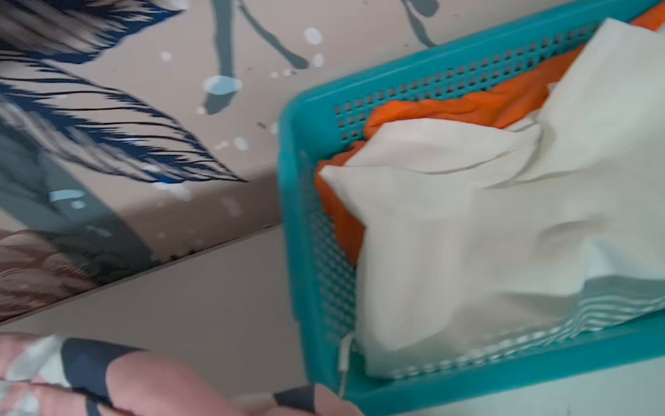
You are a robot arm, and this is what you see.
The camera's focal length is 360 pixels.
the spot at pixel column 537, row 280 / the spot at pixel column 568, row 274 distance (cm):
2.0
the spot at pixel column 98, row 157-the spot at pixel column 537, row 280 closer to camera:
spot at pixel column 537, row 280
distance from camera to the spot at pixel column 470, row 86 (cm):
34.7
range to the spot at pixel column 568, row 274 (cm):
23.7
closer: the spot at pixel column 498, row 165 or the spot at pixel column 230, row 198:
spot at pixel column 498, row 165
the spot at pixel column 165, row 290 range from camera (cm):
39.6
